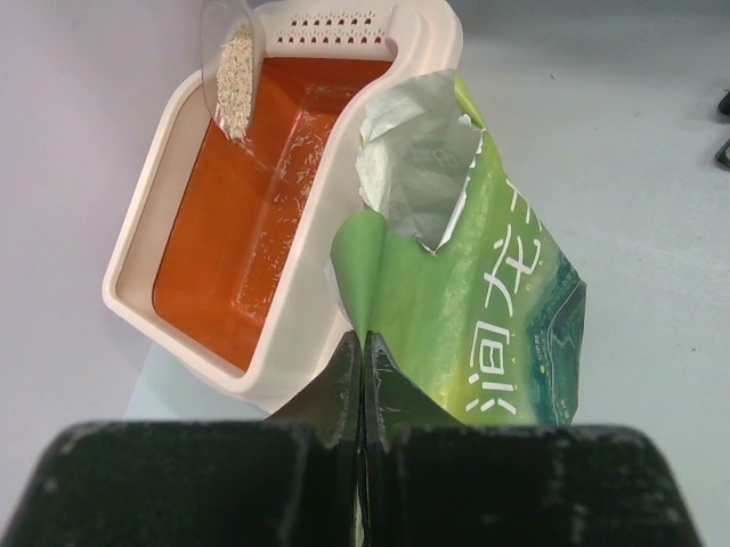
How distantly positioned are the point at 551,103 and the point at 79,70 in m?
0.49

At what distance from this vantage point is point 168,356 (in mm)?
634

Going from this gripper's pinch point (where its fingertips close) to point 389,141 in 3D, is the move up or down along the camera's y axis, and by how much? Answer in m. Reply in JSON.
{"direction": "up", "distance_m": 0.076}

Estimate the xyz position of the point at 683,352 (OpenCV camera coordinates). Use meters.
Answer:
(0.238, 0.057, 0.333)

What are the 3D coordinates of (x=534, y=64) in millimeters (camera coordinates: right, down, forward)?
(160, -206, 428)

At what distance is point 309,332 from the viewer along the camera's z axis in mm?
350

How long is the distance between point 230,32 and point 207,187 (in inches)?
6.85

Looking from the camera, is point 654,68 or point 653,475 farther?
point 654,68

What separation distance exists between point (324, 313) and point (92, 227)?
1.191 feet

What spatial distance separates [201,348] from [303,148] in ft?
0.92

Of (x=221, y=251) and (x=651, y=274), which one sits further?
(x=221, y=251)

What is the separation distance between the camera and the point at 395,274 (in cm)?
16.6

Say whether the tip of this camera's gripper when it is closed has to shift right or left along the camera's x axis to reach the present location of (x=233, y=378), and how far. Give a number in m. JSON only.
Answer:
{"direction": "left", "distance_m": 0.101}

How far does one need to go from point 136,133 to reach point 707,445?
2.111 ft

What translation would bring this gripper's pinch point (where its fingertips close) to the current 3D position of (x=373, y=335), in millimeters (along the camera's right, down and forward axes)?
(3, 0, -13)

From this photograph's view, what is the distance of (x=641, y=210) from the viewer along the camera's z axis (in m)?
0.36

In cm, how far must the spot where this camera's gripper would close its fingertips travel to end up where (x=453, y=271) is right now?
6.3

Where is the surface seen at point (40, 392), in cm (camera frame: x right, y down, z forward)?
(-41.8, 14.7, 56.1)

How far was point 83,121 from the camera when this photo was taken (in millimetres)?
491

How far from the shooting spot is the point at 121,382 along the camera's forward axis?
25.40 inches

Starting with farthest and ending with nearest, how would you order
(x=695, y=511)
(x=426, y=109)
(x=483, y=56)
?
(x=483, y=56) → (x=695, y=511) → (x=426, y=109)

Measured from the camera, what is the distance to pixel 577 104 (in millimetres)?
402

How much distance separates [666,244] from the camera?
350 mm

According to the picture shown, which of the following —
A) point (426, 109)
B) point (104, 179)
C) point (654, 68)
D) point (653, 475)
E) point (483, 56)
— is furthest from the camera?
point (104, 179)

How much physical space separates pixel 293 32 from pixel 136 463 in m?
0.50

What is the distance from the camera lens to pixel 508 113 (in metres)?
0.43

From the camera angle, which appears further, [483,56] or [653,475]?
[483,56]
